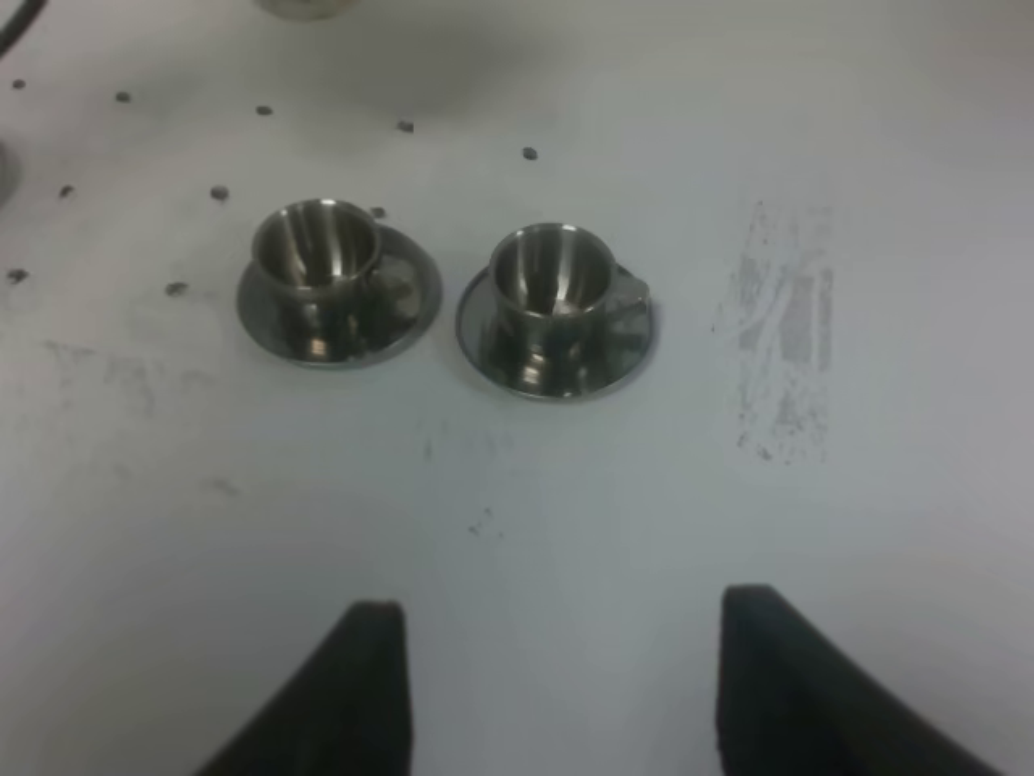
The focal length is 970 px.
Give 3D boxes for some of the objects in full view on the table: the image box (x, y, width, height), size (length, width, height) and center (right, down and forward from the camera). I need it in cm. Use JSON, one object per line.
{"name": "metal saucer", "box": [456, 267, 200, 134], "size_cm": [9.1, 6.2, 2.0], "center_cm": [1.7, -2.3, 45.1]}

